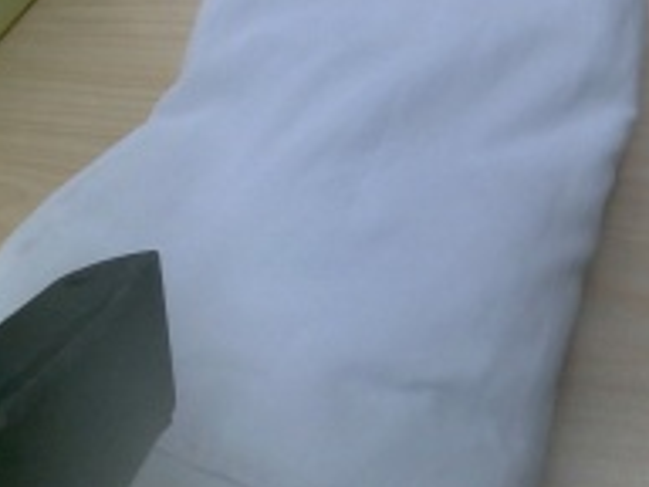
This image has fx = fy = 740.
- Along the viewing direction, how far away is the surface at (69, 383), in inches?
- 3.0 in
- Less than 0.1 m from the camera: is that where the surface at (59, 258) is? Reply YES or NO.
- NO
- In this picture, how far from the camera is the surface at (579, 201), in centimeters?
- 19.1 cm
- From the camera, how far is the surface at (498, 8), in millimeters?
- 238 mm
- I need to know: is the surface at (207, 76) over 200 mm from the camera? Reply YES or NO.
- YES
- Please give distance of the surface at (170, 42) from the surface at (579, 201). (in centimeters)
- 20.4 cm
